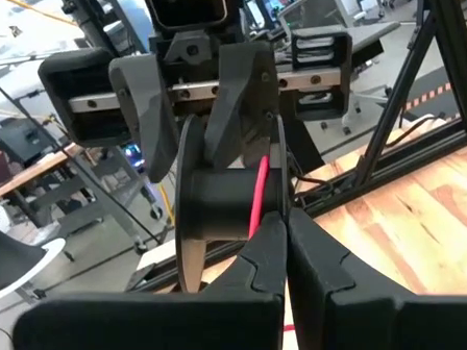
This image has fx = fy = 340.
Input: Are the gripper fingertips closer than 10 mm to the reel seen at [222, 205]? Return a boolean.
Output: False
